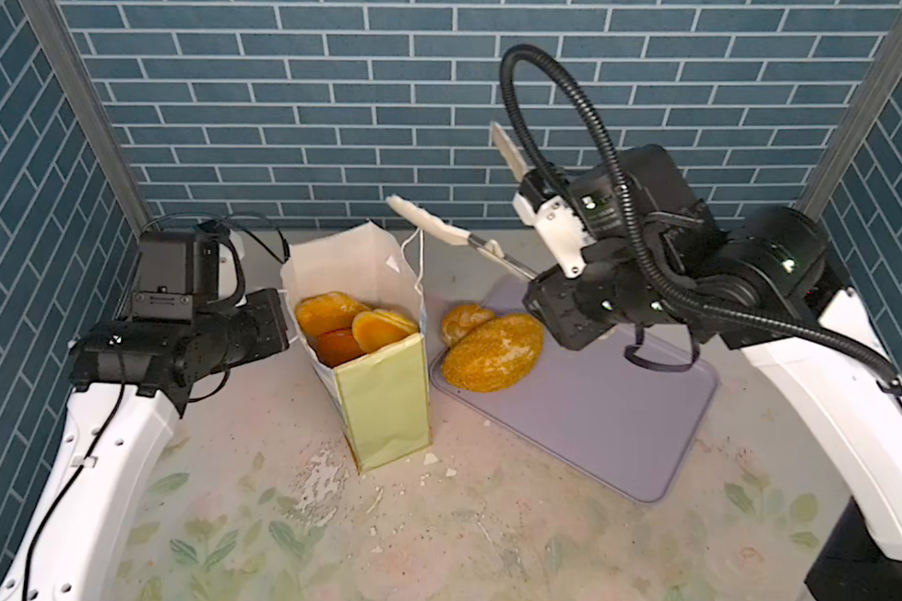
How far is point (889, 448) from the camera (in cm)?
41.2
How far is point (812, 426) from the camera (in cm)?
44.7
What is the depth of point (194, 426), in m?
0.995
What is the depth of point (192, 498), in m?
0.928
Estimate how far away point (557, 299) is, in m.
0.558
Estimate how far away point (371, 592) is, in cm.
84.5
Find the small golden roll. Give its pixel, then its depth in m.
(457, 323), 1.044 m
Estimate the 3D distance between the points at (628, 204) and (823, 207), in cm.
96.0
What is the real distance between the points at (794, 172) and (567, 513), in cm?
73.0
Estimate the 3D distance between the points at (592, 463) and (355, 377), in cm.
38.7
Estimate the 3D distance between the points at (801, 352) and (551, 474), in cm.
58.9
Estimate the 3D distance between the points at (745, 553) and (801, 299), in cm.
60.3
